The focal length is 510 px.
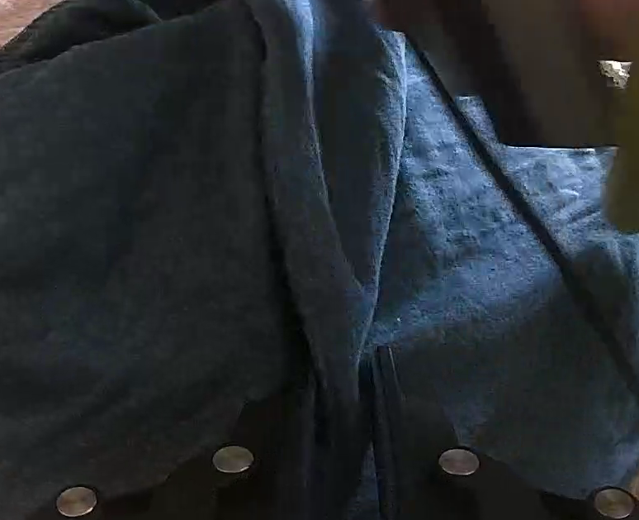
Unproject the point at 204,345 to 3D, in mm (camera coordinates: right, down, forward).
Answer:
(-25, 19, 109)

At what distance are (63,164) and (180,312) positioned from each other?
0.04 metres

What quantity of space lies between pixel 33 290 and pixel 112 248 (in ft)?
0.07

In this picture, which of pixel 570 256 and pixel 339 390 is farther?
pixel 570 256

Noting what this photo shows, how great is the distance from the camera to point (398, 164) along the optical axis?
0.14 meters

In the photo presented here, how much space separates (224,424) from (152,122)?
75 millimetres

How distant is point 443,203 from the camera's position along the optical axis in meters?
0.15

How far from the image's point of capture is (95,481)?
9.1 cm

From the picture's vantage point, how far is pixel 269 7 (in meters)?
0.14

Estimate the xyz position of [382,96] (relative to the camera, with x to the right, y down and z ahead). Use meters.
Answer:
(0.019, -0.050, 0.149)

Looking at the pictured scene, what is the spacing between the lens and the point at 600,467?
12.7cm

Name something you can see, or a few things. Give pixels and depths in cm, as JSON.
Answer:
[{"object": "pants", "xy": [60, 231], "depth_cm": 10.5}]

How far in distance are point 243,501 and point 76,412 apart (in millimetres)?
48

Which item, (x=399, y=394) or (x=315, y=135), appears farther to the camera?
(x=315, y=135)

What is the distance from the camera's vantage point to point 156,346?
0.347ft

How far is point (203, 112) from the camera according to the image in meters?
0.13

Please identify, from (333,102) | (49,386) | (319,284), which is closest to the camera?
(49,386)

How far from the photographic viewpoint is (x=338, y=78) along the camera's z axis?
0.486ft
